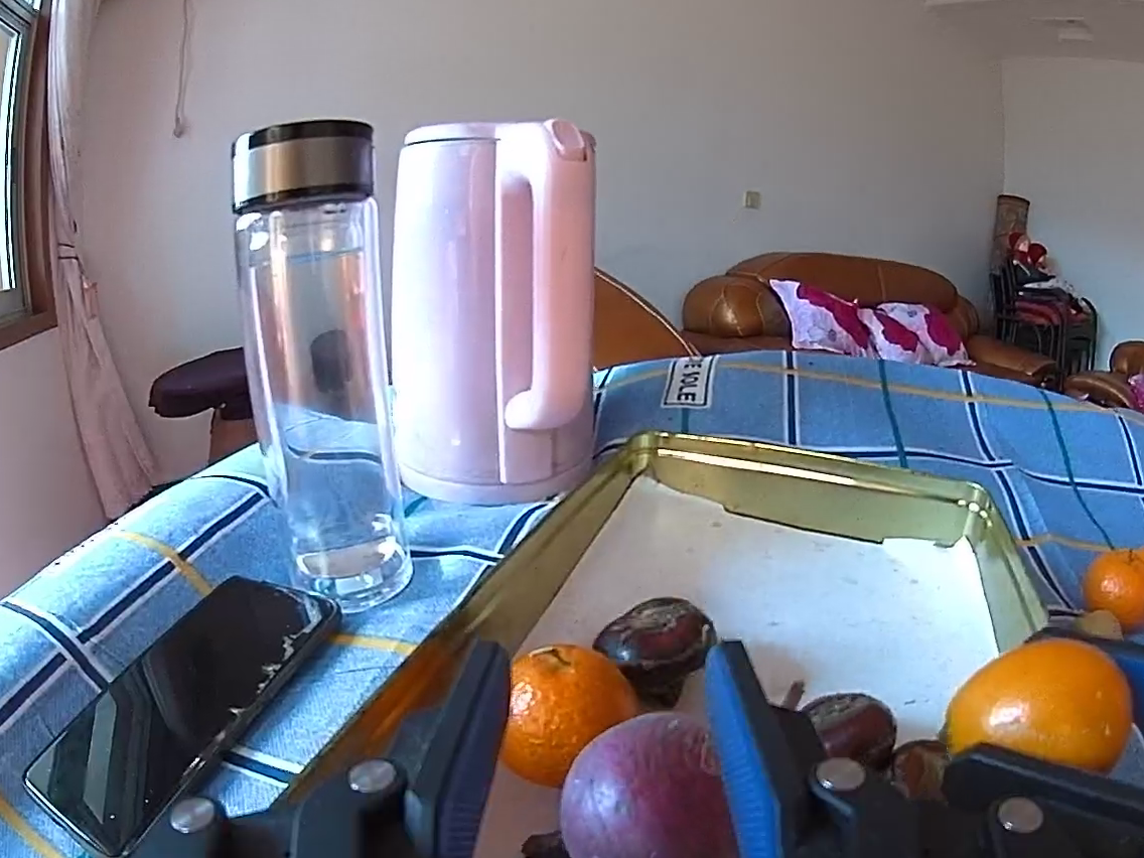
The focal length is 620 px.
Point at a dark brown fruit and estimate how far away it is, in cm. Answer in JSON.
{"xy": [656, 636], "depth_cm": 20.7}
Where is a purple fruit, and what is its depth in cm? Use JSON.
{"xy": [651, 813], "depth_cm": 11.9}
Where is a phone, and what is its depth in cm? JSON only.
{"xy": [182, 712], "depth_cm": 18.6}
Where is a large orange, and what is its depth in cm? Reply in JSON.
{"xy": [1038, 717], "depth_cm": 9.0}
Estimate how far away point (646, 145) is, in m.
2.371
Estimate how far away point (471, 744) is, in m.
0.089
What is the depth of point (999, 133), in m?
3.290
